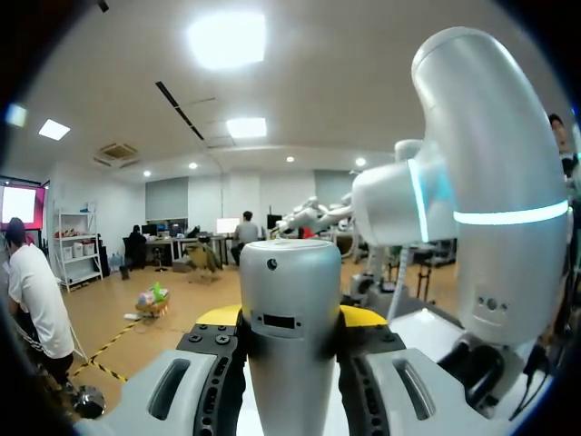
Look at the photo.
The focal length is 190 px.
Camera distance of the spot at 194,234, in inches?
170.8in

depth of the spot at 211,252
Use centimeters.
314.9cm

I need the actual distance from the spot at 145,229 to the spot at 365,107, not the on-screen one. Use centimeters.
573.3cm

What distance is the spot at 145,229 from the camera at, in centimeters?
411.8cm

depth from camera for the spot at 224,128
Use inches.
107.2in

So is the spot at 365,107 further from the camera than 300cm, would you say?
no

